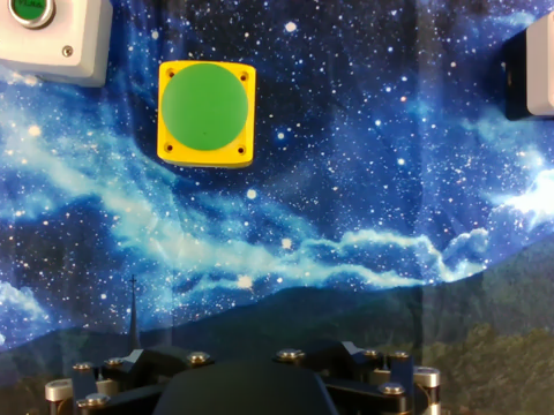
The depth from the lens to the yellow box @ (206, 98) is 36 centimetres.
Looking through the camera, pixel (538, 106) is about 41 centimetres away.
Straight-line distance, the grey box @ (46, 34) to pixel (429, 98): 31 centimetres.
